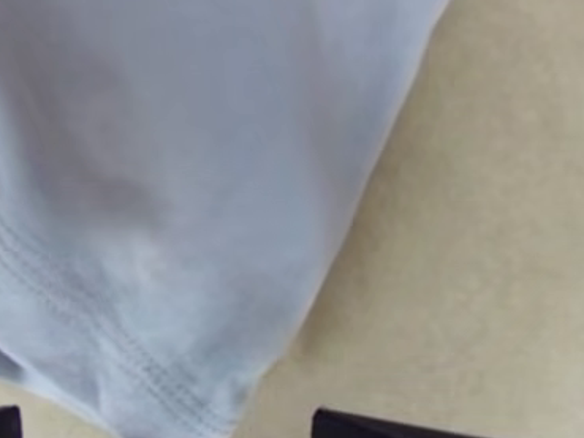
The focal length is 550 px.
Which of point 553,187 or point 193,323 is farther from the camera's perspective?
point 553,187

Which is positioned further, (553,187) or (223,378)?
(553,187)

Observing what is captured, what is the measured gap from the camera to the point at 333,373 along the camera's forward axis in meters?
0.139

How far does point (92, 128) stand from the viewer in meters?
0.117

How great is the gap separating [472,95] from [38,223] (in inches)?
4.74

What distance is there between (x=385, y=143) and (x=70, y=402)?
102 mm

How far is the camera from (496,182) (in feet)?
0.502

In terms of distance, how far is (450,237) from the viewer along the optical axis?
0.149 meters

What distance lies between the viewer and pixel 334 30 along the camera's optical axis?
13.5 centimetres

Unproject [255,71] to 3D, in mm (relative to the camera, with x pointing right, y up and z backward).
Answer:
(-8, 35, -128)

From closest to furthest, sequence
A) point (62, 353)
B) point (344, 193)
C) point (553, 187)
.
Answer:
1. point (62, 353)
2. point (344, 193)
3. point (553, 187)

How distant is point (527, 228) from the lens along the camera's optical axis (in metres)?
0.158

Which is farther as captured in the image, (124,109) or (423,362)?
(423,362)

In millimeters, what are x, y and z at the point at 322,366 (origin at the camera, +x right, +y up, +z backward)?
(8, -38, -138)

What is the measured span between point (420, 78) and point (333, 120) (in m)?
0.031

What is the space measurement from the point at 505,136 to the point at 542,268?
42 millimetres

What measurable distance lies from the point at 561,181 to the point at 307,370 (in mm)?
101

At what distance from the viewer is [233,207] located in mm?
125

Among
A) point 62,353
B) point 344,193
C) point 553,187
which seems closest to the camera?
point 62,353

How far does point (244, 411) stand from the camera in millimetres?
132

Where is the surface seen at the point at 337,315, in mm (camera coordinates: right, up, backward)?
(12, -24, -139)

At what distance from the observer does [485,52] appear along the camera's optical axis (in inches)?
5.95
